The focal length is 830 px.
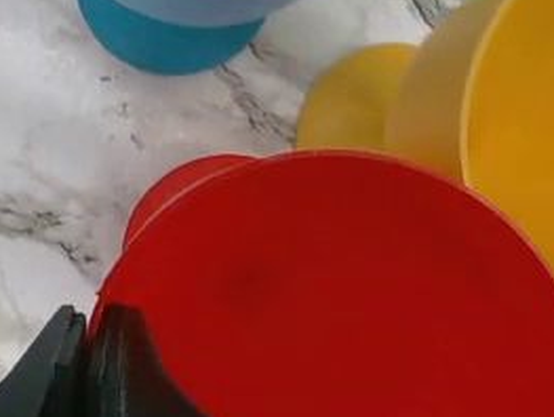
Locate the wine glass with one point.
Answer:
(361, 316)

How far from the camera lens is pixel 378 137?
0.32m

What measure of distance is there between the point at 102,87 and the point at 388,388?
0.578 feet

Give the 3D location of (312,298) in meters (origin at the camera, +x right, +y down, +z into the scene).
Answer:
(0.007, 0.019, 0.175)

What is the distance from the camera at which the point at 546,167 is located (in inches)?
9.30

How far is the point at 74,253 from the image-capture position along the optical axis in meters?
0.30

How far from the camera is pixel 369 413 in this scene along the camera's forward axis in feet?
0.57

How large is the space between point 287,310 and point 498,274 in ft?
0.14

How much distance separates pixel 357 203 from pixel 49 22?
18.4 centimetres

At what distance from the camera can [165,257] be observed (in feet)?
0.51

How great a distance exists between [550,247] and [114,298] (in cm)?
13.0

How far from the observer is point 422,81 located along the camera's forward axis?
7.39 inches

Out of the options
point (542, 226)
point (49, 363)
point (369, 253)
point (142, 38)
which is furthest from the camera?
point (142, 38)

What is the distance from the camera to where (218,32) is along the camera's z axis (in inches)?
12.02

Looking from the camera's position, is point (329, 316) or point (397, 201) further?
point (329, 316)

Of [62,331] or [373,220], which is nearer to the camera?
[62,331]

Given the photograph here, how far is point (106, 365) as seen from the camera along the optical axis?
10.8 centimetres

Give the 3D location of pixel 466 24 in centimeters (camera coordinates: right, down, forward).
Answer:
(3.8, -3.8, 17.8)
